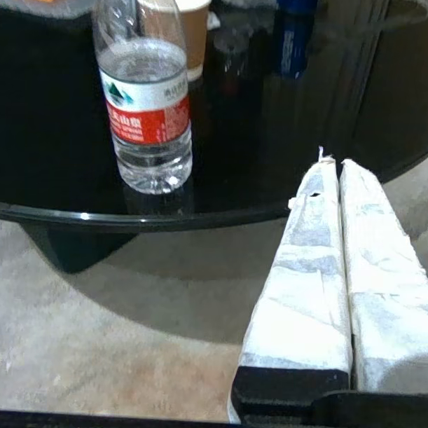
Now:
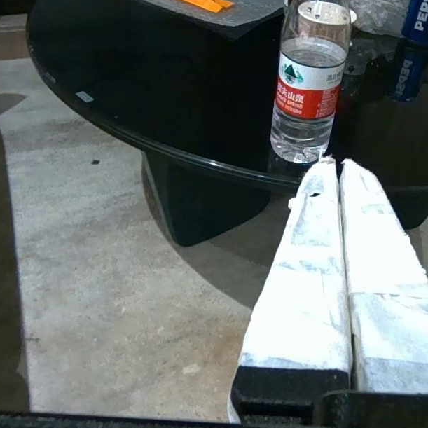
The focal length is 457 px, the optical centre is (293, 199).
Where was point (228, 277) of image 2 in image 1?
[131, 299]
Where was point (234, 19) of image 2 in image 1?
[73, 8]
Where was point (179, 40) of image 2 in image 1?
[1, 43]
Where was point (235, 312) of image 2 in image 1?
[143, 339]
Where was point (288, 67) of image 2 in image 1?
[111, 86]
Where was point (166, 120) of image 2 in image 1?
out of view
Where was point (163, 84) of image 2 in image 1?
out of view
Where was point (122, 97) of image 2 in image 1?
out of view
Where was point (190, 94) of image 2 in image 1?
[16, 118]
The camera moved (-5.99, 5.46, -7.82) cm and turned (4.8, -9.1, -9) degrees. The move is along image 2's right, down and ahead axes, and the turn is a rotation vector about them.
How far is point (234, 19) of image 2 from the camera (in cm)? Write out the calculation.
Same point in image 1: (73, 8)
Lens distortion: small
With the camera's turn undone = (73, 8) rotated by (-4.8, 9.1, 9) degrees = (188, 37)
Parallax in x = 188 − 234 = -46 px
Pixels from centre = 188 − 293 = -105 px
Depth = (focal length × move right − pixels from centre × move ahead) / parallax = (457 × (-5.99) − (-105) × (-7.82)) / (-46) = (-2737.43 − 821.1) / (-46) = -3558.53 / (-46) = 77.4 cm
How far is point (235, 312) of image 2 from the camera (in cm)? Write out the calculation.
Same point in image 1: (143, 339)
Lens distortion: small
With the camera's turn undone = (143, 339) rotated by (-4.8, 9.1, 9) degrees = (195, 356)
Parallax in y = 356 − 312 = 44 px
Pixels from centre = 356 − 199 = 157 px
Depth = (focal length × move down − pixels from centre × move ahead) / parallax = (457 × 5.46 − 157 × (-7.82)) / 44 = (2495.22 − (-1227.74)) / 44 = 3722.96 / 44 = 84.6 cm
